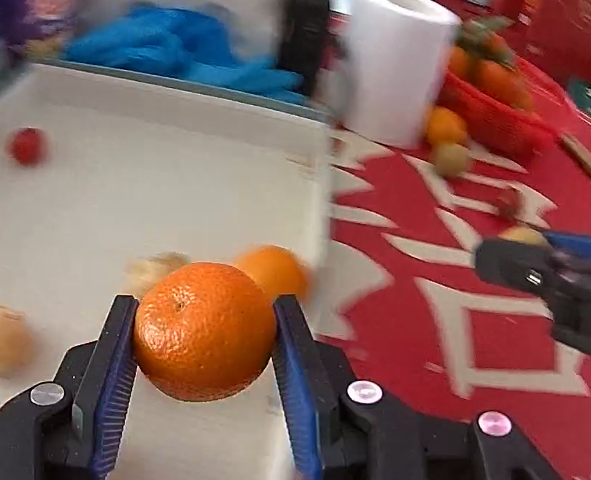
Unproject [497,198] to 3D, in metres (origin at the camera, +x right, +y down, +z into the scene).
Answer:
(0.141, -0.025, 0.286)

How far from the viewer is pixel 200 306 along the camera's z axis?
101mm

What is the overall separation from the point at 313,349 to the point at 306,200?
167 millimetres

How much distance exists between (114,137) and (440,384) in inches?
9.21

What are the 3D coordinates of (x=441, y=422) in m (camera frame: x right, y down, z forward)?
(0.030, 0.036, 0.082)

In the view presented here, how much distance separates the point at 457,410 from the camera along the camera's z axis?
0.19 metres

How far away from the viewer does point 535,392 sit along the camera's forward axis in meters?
0.20

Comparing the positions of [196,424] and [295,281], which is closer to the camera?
[196,424]

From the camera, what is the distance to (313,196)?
0.848 feet

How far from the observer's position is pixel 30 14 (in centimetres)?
22.7

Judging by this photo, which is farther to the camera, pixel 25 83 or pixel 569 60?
pixel 569 60

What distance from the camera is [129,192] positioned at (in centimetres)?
23.2

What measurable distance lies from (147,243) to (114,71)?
126 millimetres

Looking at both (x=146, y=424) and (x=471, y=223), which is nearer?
(x=146, y=424)

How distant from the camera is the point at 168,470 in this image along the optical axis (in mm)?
145

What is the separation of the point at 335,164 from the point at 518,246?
149mm

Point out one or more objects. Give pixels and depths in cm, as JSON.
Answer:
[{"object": "white tray", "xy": [141, 129], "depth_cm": 27.0}]

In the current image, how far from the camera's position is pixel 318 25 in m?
0.29
